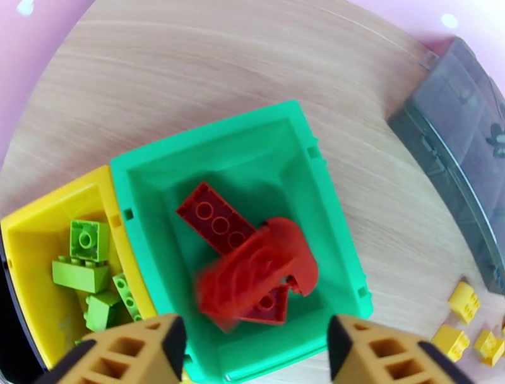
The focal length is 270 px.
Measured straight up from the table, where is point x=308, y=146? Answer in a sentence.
Measured up from the table, point x=308, y=146 is at 7.8 cm.
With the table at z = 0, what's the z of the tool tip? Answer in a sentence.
The tool tip's height over the table is 12.7 cm.
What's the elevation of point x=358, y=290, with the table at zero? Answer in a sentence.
Point x=358, y=290 is 7.7 cm above the table.
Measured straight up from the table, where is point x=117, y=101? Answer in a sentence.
Point x=117, y=101 is 0.0 cm above the table.
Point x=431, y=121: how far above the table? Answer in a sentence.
Measured up from the table, point x=431, y=121 is at 5.9 cm.
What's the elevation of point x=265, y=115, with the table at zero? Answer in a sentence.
Relative to the table, the height of point x=265, y=115 is 7.8 cm.
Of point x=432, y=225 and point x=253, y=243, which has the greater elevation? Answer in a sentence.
Of point x=432, y=225 and point x=253, y=243, point x=253, y=243 is higher.
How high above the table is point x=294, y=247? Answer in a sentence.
Point x=294, y=247 is 3.5 cm above the table.
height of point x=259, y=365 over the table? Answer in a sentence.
Measured up from the table, point x=259, y=365 is at 4.8 cm.
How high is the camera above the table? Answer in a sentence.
The lens's height over the table is 22.2 cm.
